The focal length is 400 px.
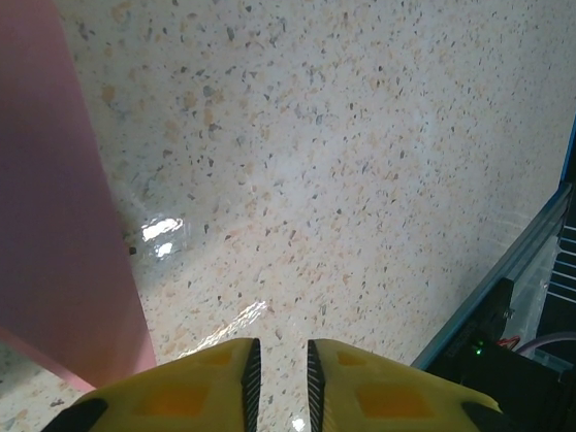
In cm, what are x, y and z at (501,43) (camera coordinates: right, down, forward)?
(12.2, -9.9, 22.8)

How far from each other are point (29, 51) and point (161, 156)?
35mm

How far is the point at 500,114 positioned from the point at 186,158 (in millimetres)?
231

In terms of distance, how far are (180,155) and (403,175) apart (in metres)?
0.119

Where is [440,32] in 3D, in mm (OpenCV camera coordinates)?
(67, -81, 176)

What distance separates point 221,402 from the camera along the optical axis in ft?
0.203

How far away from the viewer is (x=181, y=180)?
0.104m

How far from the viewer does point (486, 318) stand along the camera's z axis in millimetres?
346

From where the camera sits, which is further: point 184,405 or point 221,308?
point 221,308

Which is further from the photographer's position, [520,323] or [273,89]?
[520,323]

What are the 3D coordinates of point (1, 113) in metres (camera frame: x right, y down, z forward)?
(-0.051, -0.018, 0.069)

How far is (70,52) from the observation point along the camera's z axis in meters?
0.077

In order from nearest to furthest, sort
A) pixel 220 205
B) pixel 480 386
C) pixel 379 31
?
pixel 220 205, pixel 379 31, pixel 480 386

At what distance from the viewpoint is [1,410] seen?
0.088m

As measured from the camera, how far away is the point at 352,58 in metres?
0.139

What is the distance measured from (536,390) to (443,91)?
22.3 centimetres

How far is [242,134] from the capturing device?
0.373ft

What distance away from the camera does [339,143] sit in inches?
5.78

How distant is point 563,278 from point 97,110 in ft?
2.106

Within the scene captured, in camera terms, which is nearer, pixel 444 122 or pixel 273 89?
pixel 273 89

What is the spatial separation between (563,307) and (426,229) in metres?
0.477

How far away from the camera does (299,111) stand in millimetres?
128

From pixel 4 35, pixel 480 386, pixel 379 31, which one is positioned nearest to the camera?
pixel 4 35
